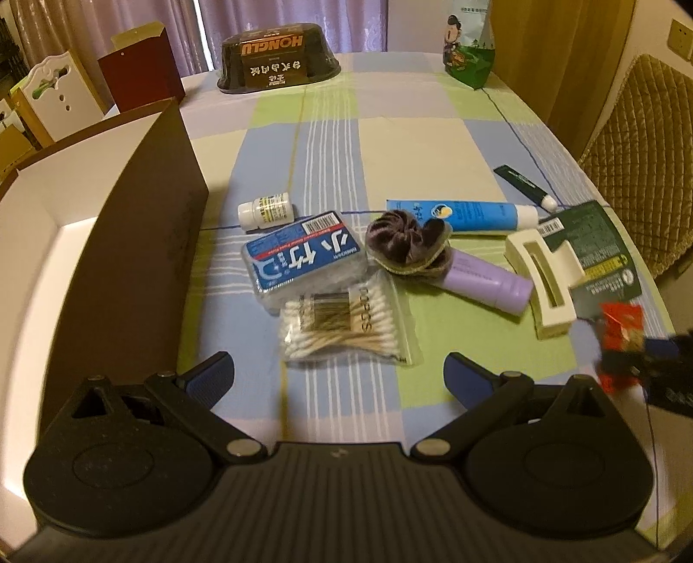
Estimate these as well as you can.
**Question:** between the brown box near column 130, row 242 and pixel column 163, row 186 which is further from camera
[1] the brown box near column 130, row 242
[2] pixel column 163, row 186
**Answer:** 2

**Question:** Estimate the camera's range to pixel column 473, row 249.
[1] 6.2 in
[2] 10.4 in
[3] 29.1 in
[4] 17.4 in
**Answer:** 2

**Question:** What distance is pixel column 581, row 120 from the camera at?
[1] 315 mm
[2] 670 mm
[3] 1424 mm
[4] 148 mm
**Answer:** 2

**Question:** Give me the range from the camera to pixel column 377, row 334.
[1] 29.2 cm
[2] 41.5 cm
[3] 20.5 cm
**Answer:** 3

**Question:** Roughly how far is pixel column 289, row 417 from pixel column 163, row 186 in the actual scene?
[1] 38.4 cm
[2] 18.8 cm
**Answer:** 2

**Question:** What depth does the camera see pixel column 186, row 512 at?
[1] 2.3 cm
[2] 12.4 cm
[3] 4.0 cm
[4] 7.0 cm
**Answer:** 3

